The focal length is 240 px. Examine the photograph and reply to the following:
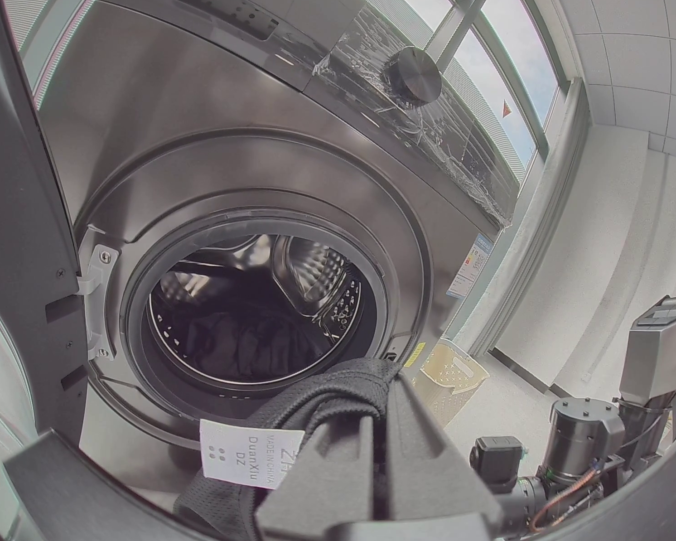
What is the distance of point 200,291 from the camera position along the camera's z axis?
493 millimetres

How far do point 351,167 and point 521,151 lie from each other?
2.102 m

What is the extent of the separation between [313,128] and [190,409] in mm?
359

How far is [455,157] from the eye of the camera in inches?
9.07

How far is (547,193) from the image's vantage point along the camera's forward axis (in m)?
1.348

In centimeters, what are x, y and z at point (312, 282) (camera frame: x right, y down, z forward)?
(-6.1, 2.9, 56.9)

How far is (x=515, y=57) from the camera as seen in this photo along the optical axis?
3.127 ft

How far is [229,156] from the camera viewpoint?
0.171 meters

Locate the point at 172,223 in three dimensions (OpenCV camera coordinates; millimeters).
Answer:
(-141, -36, 178)

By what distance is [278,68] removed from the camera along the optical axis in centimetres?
14.3

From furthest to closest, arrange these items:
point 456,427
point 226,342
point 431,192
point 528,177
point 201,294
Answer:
point 528,177, point 456,427, point 201,294, point 226,342, point 431,192

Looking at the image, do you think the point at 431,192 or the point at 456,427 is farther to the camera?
the point at 456,427

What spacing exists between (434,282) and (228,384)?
36.3cm

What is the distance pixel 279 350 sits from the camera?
17.14 inches

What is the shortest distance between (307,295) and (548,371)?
88.44 inches

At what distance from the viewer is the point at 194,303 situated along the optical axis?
0.494 meters

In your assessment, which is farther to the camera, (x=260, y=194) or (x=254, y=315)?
(x=254, y=315)

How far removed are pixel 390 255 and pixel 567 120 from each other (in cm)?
244.6

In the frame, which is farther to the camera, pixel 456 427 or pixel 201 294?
pixel 456 427

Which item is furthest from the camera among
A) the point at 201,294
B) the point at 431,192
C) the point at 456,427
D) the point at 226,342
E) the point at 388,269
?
the point at 456,427

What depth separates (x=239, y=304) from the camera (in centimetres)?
45.5

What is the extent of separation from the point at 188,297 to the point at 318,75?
51.1 cm

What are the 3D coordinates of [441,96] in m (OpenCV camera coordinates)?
(0.109, -0.191, 0.199)
